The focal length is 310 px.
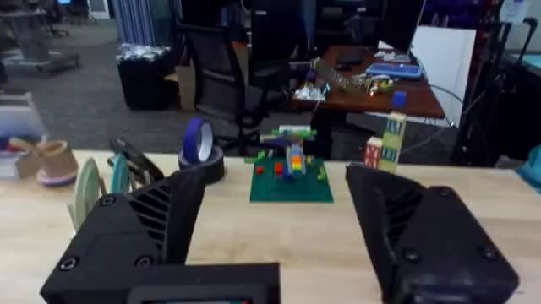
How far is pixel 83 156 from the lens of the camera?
737 millimetres

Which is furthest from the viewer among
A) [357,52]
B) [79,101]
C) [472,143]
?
[79,101]

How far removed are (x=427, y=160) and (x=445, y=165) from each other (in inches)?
5.44

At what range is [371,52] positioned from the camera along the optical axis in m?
2.381

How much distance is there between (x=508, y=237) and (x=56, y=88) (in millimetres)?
4967

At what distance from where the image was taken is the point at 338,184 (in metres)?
0.643

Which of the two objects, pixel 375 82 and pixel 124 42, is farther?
pixel 124 42

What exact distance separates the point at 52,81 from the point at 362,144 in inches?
172.17

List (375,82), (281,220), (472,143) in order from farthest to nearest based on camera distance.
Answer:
(472,143)
(375,82)
(281,220)

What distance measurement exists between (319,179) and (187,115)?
9.488 feet

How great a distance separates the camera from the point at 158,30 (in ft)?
12.618

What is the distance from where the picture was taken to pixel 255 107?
206.2cm

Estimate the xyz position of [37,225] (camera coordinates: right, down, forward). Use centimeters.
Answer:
(-40.3, 13.2, 52.6)

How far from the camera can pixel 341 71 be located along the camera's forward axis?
1920 millimetres

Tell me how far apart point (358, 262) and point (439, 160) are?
240.5 centimetres

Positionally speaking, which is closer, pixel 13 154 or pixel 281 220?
pixel 281 220

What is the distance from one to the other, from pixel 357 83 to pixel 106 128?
2.511 meters

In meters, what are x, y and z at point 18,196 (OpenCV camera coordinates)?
(-0.496, 0.095, 0.598)

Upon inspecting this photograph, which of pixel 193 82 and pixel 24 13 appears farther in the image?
pixel 24 13

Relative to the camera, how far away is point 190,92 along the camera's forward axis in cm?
329.6

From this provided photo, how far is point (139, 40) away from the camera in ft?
12.717

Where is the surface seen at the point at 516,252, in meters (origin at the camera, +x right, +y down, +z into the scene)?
(0.379, 0.163, 0.481)

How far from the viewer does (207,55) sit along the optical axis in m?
1.981
